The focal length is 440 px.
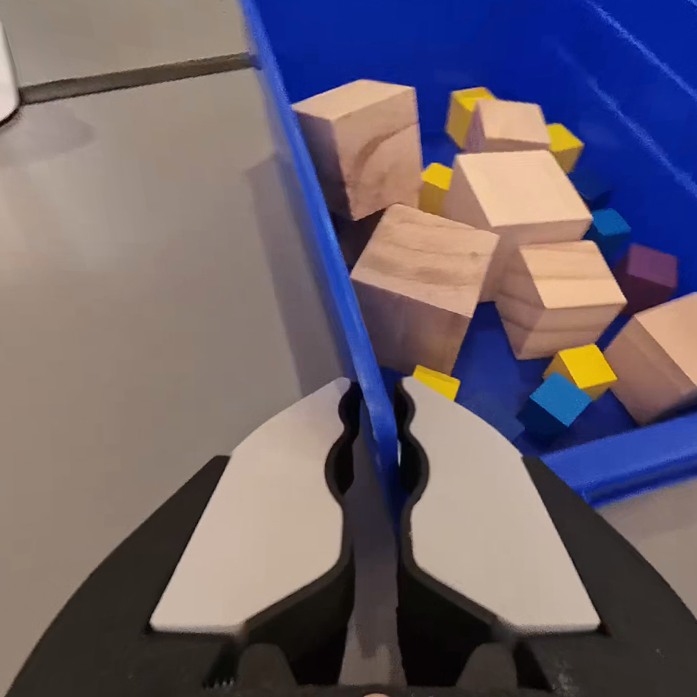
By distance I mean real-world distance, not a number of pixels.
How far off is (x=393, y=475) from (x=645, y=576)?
62 millimetres

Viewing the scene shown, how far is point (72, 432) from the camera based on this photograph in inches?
7.73

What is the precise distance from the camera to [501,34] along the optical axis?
30.0 centimetres

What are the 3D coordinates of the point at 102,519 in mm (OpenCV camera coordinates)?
(-96, 69, 173)

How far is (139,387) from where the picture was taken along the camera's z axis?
0.210m

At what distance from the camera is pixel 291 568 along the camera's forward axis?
0.219 ft

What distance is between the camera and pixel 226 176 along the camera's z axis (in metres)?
0.307

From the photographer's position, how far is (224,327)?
23.3 cm

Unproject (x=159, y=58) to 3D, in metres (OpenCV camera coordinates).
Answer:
(-0.142, -0.215, 0.392)

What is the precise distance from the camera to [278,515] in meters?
0.078

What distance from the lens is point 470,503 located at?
0.256ft

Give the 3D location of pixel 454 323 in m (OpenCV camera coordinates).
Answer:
(0.042, -0.008, 0.173)

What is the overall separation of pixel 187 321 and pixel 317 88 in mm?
165

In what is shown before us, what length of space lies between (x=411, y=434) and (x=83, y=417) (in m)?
0.166

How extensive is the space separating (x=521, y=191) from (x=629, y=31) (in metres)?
0.134

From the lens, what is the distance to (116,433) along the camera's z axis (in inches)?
7.73
